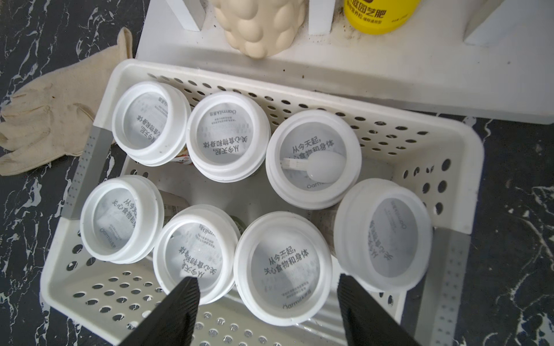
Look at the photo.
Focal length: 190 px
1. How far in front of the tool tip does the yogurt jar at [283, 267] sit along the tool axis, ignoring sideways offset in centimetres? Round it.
around 4 cm
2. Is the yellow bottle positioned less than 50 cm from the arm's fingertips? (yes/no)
yes
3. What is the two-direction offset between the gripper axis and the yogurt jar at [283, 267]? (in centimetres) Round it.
1 cm right; 3 cm down
